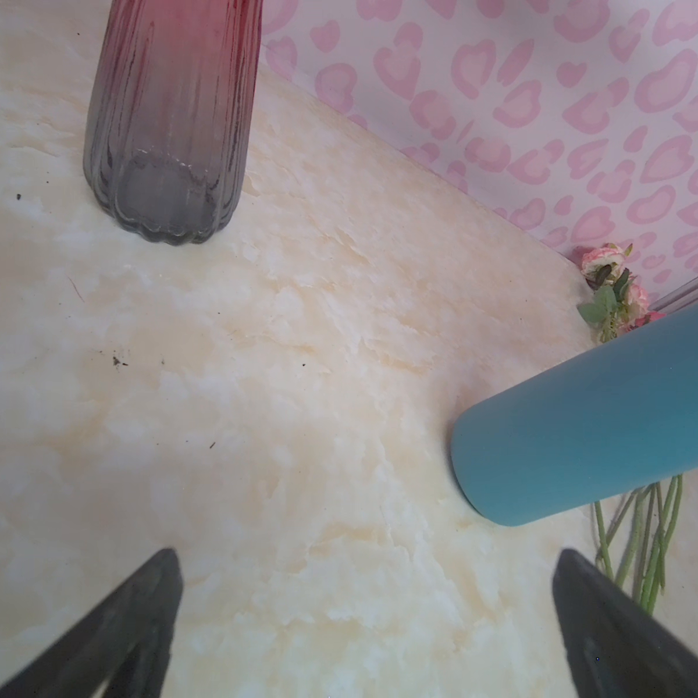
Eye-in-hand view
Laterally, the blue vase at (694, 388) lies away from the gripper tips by 17.6 centimeters to the right.
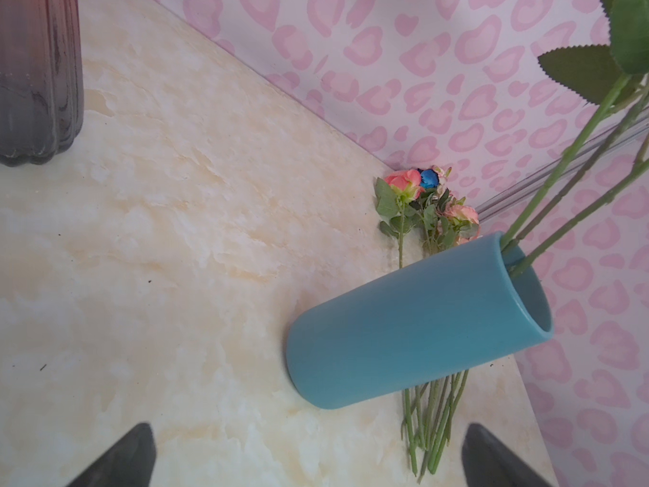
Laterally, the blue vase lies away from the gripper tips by 9.5 centimeters to the right.
